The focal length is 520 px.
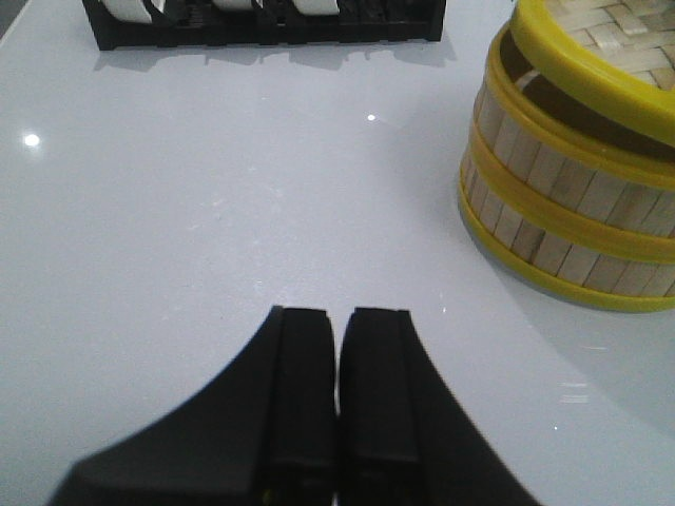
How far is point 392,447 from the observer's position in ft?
0.241

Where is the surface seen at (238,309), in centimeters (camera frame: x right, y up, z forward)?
(-7.0, -5.6, 36.5)

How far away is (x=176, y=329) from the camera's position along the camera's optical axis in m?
0.353

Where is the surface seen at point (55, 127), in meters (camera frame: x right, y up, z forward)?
(-0.275, 0.100, 0.507)

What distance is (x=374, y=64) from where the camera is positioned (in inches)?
23.18

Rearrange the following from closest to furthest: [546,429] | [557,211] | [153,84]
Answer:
[546,429]
[557,211]
[153,84]

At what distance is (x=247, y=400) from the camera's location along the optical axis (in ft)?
0.261

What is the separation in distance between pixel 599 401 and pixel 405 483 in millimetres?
302

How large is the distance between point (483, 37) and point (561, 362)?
430 millimetres

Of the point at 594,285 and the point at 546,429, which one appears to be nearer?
the point at 546,429

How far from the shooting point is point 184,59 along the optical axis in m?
0.593

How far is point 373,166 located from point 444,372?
0.207m

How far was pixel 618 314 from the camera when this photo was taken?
1.198 feet

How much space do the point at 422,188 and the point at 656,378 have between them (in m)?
0.220

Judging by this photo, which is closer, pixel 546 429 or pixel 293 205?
pixel 546 429

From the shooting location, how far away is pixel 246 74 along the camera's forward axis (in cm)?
57.4

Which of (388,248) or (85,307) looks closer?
(85,307)

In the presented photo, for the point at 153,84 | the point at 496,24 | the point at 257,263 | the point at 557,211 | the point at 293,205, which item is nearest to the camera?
the point at 557,211

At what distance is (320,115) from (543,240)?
0.264 m

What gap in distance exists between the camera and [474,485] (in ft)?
0.221

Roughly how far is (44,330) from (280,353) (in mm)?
320

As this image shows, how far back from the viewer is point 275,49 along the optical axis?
610 millimetres

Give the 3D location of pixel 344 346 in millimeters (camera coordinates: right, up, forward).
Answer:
(1, -25, 110)
